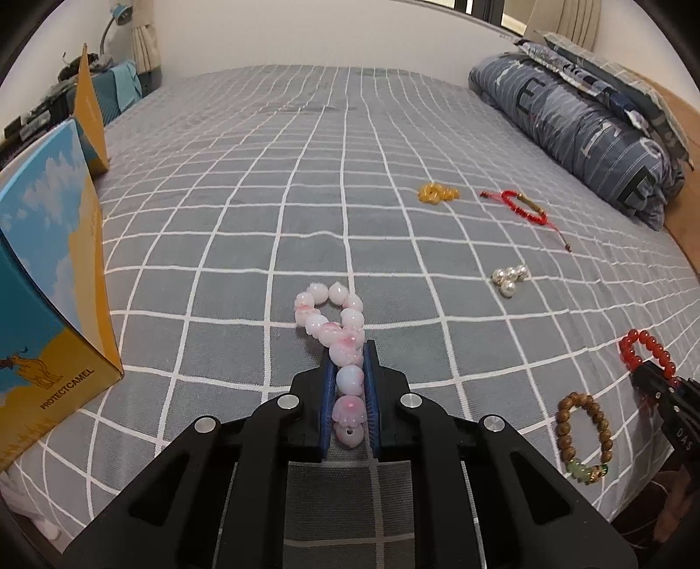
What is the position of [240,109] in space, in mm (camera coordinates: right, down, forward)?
(-258, -426, 504)

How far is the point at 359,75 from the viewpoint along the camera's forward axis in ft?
2.576

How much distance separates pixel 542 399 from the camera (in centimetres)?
11.6

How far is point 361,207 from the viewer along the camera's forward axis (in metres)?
0.217

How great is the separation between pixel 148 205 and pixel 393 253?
23.8 cm

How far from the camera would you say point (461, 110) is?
0.693m

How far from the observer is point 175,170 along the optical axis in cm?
25.8

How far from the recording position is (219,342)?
130 mm

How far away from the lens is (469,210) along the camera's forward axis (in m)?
0.240

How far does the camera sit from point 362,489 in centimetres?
8.9

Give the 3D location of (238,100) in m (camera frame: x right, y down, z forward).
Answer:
(-0.313, -0.533, 0.582)

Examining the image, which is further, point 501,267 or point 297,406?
point 501,267

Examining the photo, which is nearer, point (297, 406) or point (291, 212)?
point (297, 406)

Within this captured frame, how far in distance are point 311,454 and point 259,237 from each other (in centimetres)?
15.6

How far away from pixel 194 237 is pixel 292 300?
98 millimetres

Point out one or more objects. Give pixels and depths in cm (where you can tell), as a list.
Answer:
- grey checked bedspread (306, 175): 25.3 cm
- pink-and-white bead bracelet (339, 337)
- blue-and-yellow cardboard box (44, 307)

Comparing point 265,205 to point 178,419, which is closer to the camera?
point 178,419

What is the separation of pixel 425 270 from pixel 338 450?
0.125 m
